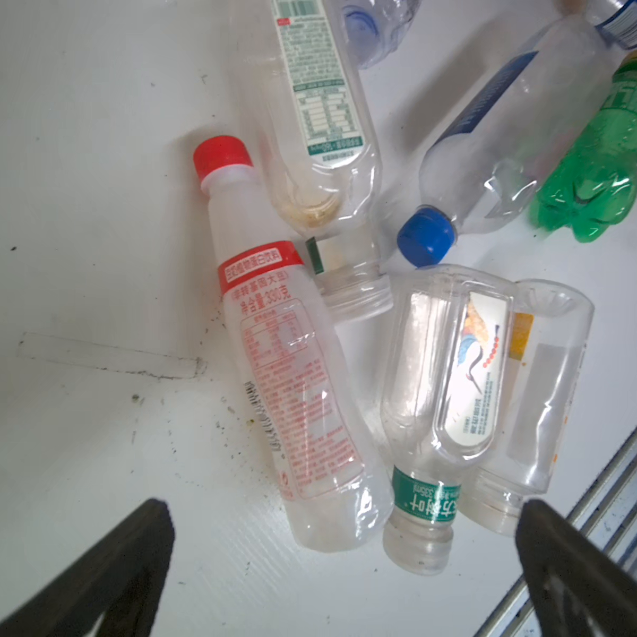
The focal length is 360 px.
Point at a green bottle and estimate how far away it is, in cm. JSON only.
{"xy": [586, 197], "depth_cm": 24.2}
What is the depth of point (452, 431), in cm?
18.8
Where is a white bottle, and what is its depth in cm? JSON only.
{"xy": [331, 472], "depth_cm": 16.4}
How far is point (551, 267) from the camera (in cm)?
29.0
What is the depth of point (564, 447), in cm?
28.7
